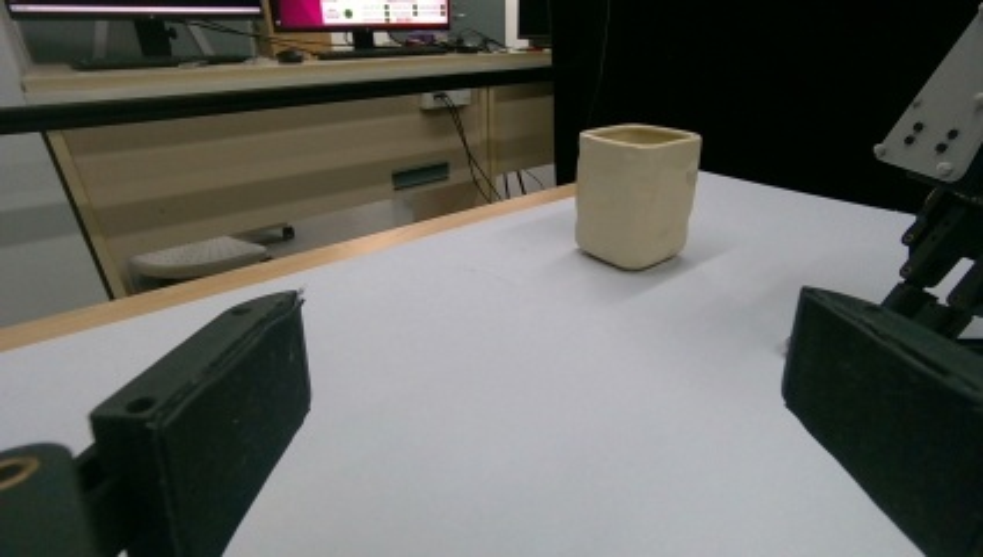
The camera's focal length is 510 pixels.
Q: Check whether the width of the cup is under 0.04 m. (yes/no)
A: no
Q: At what distance from the camera does the cup appear?
A: 0.398 m
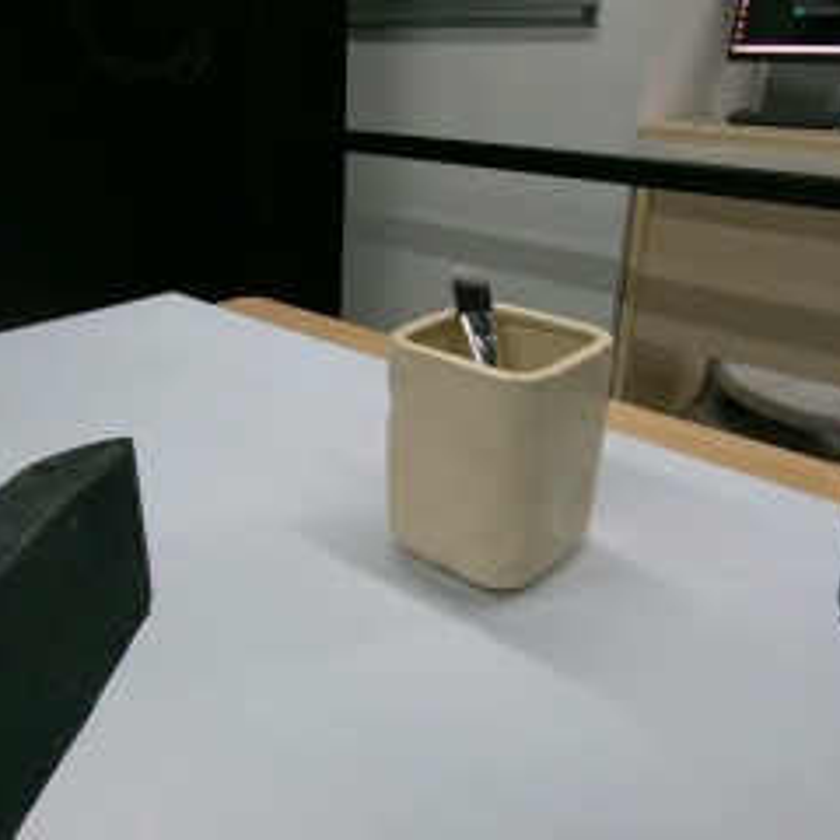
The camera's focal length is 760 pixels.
Q: At what distance from the camera does the cup appear?
A: 0.299 m
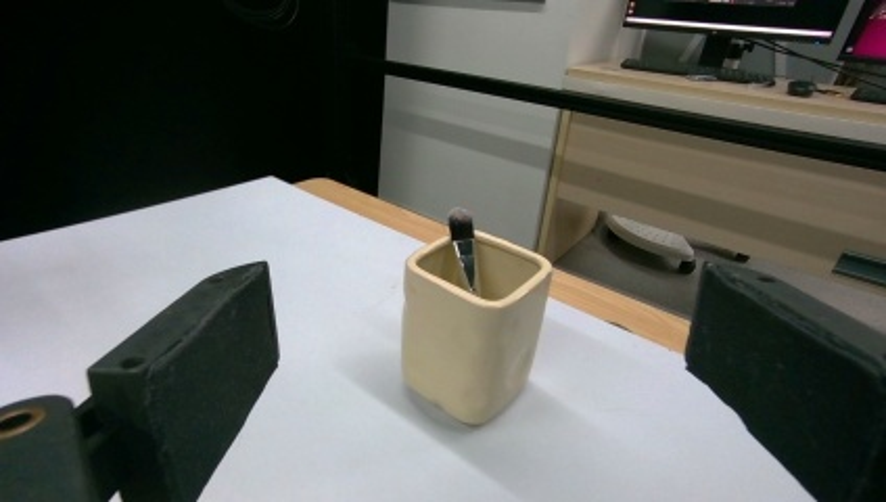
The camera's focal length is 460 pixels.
Q: At what distance from the camera does the brush appear?
A: 0.329 m
